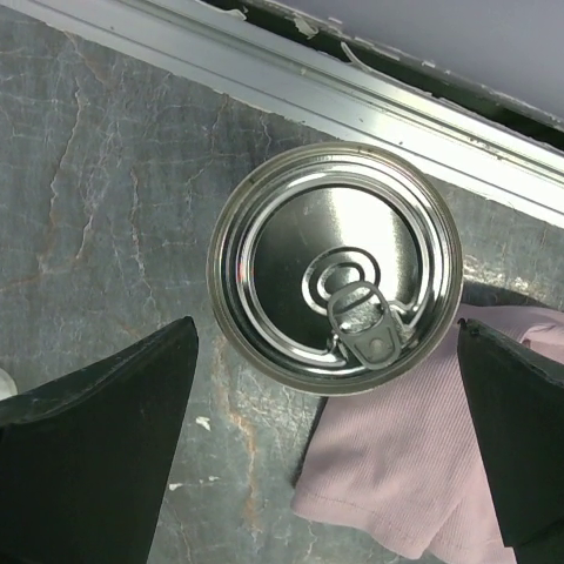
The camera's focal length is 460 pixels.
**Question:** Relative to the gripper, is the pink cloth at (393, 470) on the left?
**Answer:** No

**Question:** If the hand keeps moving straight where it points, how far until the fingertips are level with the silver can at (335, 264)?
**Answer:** 21mm

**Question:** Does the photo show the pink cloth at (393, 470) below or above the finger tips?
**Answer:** Below

